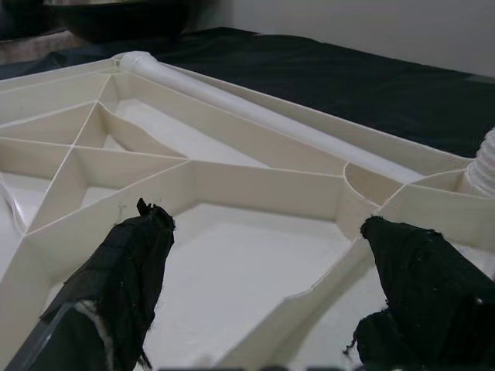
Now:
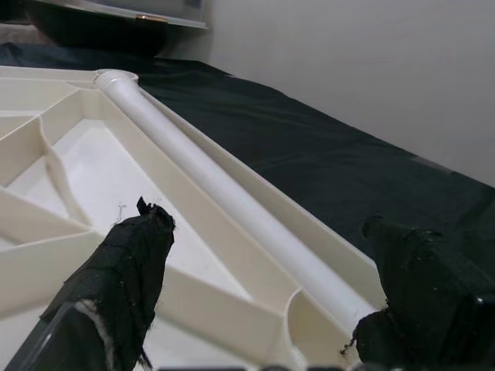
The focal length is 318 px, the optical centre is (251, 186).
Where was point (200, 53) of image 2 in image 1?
[223, 19]
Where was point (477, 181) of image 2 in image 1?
out of view
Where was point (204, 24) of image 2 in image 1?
out of view
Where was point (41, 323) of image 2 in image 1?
on the gripper
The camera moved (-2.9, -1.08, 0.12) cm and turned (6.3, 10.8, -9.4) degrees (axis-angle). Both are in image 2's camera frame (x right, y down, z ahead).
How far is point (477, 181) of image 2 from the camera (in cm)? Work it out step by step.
In image 1: out of view, so can't triangulate
Depth ≈ 52.7 cm
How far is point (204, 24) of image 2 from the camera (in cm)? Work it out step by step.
In image 1: out of view, so can't triangulate
Depth ≈ 82.6 cm
